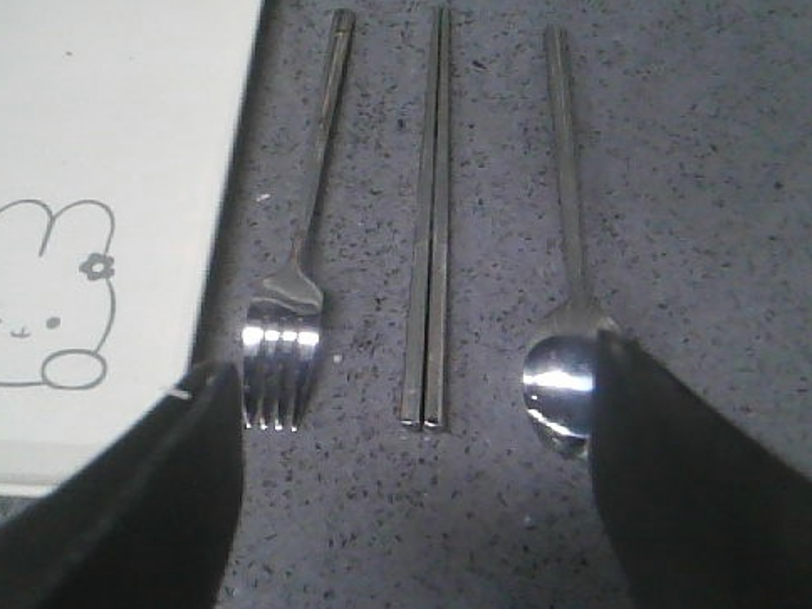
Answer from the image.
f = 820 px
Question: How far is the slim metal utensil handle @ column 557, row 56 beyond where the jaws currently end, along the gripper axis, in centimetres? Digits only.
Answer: 24.8

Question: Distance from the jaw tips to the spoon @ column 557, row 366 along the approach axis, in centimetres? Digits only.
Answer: 13.8

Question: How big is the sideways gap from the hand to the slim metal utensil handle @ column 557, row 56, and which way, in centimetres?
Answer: right by 5.9

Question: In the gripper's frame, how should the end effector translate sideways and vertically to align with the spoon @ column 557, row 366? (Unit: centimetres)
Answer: right by 4.6 / down by 7.9

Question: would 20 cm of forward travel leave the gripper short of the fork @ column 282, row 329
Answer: No.

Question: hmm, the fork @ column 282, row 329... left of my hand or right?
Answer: left

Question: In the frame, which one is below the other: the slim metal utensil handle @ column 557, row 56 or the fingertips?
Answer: The fingertips.

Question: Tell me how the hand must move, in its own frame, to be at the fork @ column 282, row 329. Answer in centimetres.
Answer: left by 4.5 / down by 7.0 / forward by 14.6

